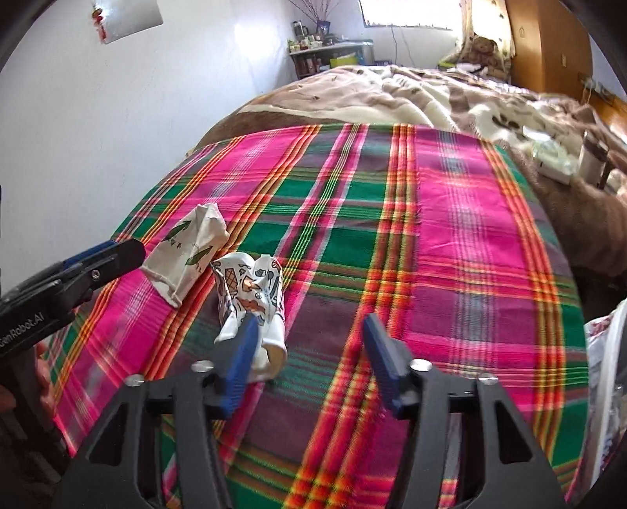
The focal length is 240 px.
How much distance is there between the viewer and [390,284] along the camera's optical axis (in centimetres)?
15.1

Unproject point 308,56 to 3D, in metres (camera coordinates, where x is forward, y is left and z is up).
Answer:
(1.704, -0.016, 1.942)

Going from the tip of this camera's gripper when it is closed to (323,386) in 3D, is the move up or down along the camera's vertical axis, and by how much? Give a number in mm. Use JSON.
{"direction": "down", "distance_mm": 33}

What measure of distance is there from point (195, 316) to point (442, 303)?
174 mm

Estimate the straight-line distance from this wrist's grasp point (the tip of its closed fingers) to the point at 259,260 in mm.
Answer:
54

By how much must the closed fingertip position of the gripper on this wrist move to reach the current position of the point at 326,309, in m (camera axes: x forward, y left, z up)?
(0.022, -0.011, 0.005)

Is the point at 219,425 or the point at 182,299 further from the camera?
the point at 182,299

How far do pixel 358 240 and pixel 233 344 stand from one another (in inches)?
4.90

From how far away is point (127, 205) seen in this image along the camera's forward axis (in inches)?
37.00

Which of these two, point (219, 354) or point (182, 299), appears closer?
point (219, 354)

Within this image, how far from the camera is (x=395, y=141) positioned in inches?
10.68

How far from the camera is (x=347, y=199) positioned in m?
0.22

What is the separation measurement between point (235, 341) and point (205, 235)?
0.359 ft

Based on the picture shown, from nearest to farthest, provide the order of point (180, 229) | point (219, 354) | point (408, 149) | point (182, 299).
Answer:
point (219, 354) → point (182, 299) → point (180, 229) → point (408, 149)

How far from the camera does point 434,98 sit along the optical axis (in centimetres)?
49.6

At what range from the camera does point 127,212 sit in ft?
3.12

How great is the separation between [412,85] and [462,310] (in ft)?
2.64

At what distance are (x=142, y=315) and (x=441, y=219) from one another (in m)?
0.28

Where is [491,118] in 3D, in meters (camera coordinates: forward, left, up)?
(0.412, -0.483, 0.371)

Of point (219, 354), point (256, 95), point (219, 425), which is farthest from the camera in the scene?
point (256, 95)

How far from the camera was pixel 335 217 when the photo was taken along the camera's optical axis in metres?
0.20

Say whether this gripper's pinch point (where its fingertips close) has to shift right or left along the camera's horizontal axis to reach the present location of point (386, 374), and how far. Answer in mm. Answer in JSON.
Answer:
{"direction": "right", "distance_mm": 27}

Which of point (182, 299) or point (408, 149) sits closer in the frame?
point (182, 299)

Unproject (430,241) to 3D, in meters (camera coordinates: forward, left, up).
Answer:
(0.164, -0.092, 0.014)

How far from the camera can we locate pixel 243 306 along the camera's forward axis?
13.1 centimetres

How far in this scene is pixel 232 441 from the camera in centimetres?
10.5

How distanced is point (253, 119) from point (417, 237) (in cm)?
55.6
